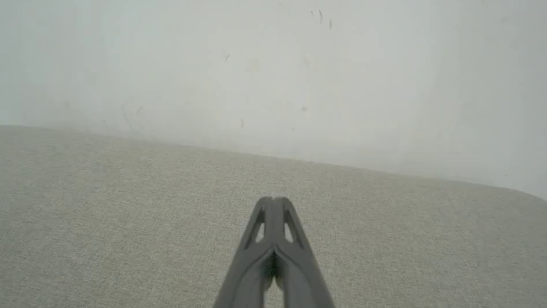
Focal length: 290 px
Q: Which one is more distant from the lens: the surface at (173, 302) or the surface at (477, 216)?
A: the surface at (477, 216)
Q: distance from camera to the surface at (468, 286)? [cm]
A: 26.8cm
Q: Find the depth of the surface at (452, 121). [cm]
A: 53.5cm
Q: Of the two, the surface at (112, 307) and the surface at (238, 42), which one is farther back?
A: the surface at (238, 42)
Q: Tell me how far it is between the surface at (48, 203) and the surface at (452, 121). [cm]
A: 64.0cm
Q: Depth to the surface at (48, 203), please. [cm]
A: 31.5cm
